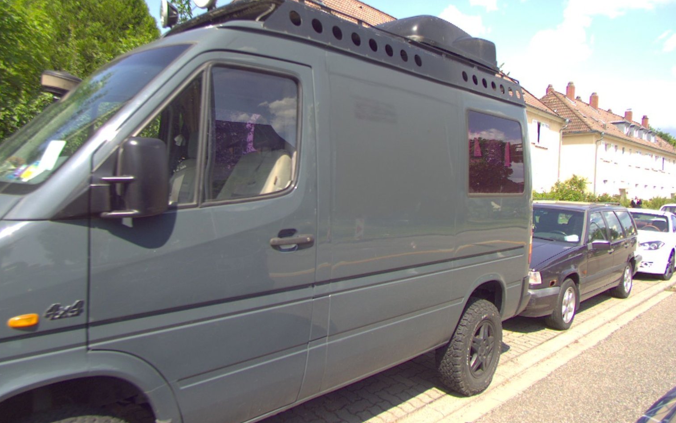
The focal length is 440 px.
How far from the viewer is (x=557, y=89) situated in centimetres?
4031

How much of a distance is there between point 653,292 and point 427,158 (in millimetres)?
6489

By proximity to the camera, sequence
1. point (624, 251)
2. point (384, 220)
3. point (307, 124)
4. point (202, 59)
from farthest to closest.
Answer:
1. point (624, 251)
2. point (384, 220)
3. point (307, 124)
4. point (202, 59)

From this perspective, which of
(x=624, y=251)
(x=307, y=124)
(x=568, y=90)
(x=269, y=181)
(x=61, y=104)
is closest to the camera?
(x=307, y=124)

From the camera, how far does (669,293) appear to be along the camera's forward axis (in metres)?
8.12

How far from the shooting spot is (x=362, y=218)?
2425 mm

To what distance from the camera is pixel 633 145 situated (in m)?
40.8

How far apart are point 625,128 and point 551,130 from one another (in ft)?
63.4

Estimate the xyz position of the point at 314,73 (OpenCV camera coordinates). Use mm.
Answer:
(-120, -662, 2181)

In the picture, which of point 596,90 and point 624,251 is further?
point 596,90

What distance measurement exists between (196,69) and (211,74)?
0.28ft

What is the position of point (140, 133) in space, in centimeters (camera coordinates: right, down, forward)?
(-76, -29, 164)

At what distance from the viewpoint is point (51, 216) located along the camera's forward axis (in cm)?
142

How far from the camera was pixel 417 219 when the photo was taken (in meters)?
2.83

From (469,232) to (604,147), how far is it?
39.0 metres

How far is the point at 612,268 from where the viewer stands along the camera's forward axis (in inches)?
254

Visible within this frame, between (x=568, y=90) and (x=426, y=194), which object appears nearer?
(x=426, y=194)

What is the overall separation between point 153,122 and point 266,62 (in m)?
0.61

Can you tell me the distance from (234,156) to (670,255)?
10.0 meters

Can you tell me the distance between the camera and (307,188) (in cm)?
218

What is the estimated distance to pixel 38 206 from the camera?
1.41 m

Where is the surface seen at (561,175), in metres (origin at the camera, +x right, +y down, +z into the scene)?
(14.50, -2.25, 30.11)

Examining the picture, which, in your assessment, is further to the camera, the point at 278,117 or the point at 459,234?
the point at 459,234
